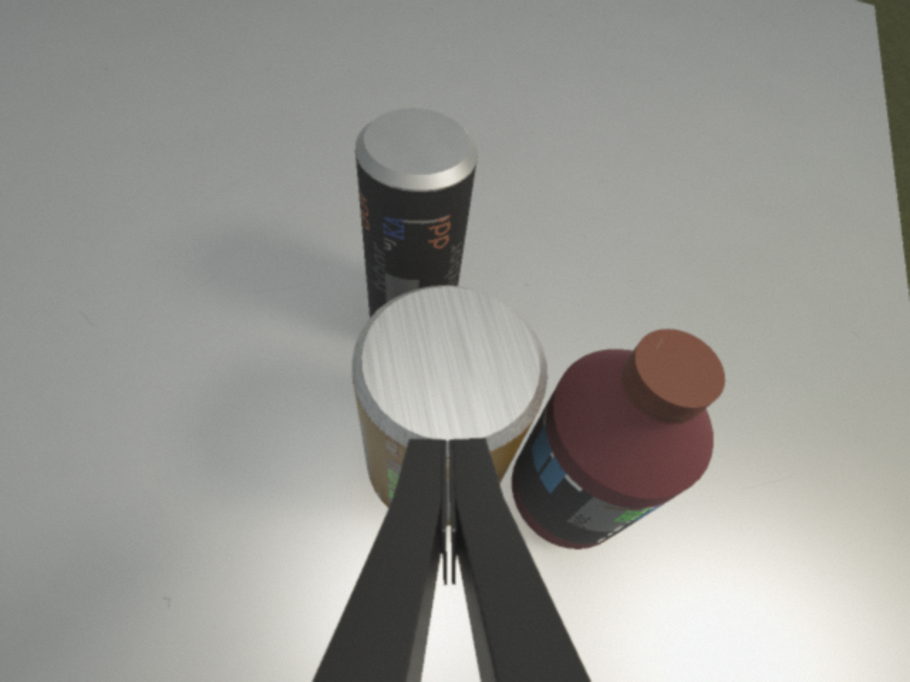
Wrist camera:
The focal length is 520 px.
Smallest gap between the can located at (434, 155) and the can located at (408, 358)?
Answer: 0.03 m.
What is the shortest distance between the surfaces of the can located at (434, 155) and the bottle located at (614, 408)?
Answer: 0.08 m.
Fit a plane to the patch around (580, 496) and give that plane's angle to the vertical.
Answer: 0°.
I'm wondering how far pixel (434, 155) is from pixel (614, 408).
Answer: 0.13 m.
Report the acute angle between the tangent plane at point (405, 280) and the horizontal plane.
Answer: 90°.
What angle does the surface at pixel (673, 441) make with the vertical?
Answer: 36°.
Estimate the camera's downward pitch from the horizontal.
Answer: 57°.
